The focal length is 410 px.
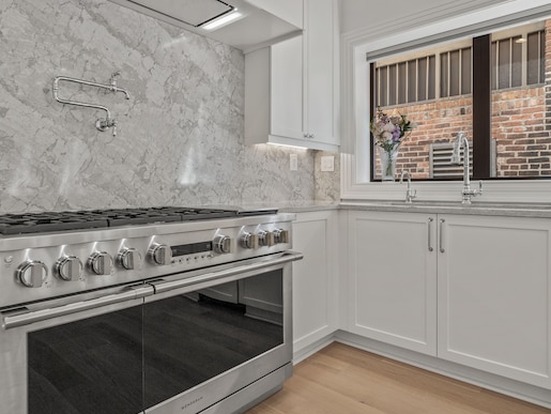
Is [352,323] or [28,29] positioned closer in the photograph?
[28,29]

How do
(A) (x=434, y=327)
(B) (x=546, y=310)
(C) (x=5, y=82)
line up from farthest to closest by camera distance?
(A) (x=434, y=327)
(B) (x=546, y=310)
(C) (x=5, y=82)

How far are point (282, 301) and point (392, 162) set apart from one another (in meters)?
1.52

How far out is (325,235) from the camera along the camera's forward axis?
2.58 meters

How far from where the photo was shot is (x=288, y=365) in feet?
6.87

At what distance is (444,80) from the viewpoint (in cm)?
301

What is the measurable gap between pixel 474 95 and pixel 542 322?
158cm

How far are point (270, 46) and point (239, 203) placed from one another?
1.00 meters

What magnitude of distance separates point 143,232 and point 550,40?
2750 millimetres

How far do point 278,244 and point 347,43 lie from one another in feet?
6.07

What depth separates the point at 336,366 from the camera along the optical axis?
2.42 metres

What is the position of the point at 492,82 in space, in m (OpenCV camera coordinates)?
(1.47, -0.84, 2.75)

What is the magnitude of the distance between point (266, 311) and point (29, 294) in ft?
3.49

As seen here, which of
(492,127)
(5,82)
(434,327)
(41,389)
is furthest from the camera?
(492,127)

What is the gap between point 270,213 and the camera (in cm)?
197

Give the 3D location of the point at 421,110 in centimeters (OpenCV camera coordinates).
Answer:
(114, -76, 319)

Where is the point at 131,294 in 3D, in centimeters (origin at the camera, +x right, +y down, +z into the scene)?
(-48, 29, 136)

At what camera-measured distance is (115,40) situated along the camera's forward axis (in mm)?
1972

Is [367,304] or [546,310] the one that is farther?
[367,304]

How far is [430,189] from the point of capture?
2.77 m

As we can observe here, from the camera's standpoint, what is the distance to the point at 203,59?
2.39 m

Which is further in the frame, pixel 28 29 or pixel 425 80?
pixel 425 80

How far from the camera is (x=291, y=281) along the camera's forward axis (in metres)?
2.09
